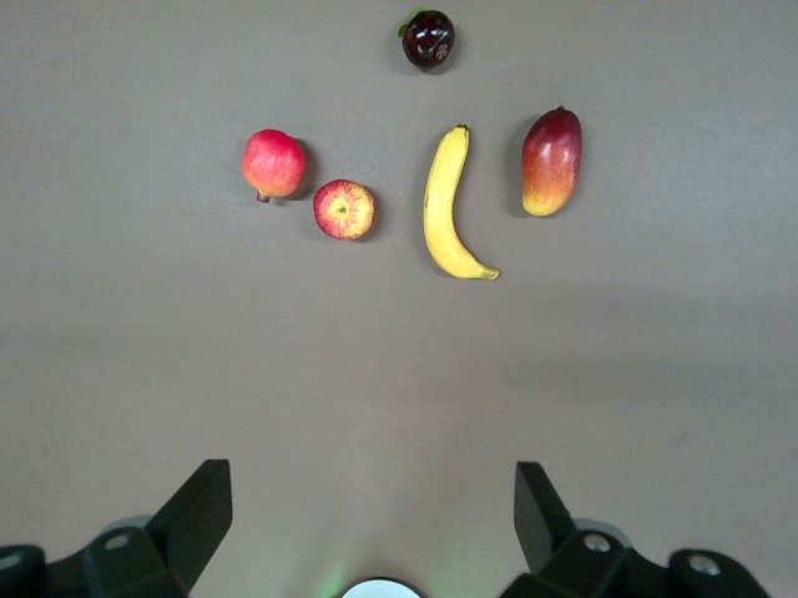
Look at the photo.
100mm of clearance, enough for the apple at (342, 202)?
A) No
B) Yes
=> B)
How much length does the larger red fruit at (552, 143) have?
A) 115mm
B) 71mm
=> A)
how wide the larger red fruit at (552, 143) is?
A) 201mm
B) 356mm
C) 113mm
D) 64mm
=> D)
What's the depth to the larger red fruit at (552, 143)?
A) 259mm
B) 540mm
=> B)
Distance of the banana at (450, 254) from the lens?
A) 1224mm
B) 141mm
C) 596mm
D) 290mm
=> C)
